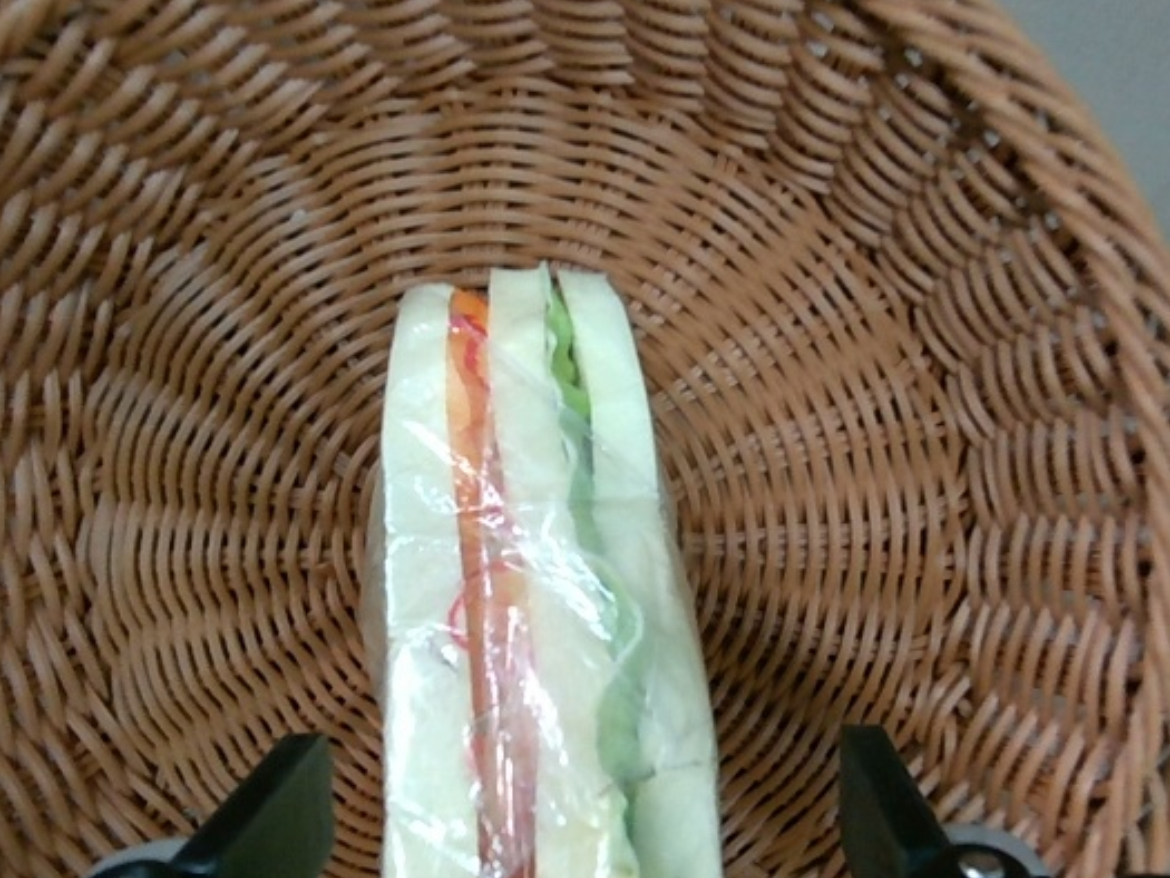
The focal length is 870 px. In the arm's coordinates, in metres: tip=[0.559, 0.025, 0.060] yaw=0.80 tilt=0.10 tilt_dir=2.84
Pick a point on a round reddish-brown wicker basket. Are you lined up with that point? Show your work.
Round reddish-brown wicker basket: pixel (972, 324)
Going straight down, the gripper lands at: (579, 701)
Gap right in the picture ≈ 0.083 m
Gap up in the picture ≈ 0.071 m
Picture right, in the arm's axes = (cos(yaw), sin(yaw)) = (cos(0.80), sin(0.80)) = (0.697, 0.717)
Picture up, in the arm's axes = (-sin(yaw), cos(yaw)) = (-0.717, 0.697)
Move = gap right × picture right + gap up × picture up = 0.083 × (0.697, 0.717) + 0.071 × (-0.717, 0.697) = (0.007, 0.109) m
New position = tip + move = (0.559, 0.025) + (0.007, 0.109) = (0.566, 0.134) m
Length of the move = √(0.007² + 0.109²) = 0.109 m
Lined up (within 0.02 m)? 0.109 ≥ 0.02, so no
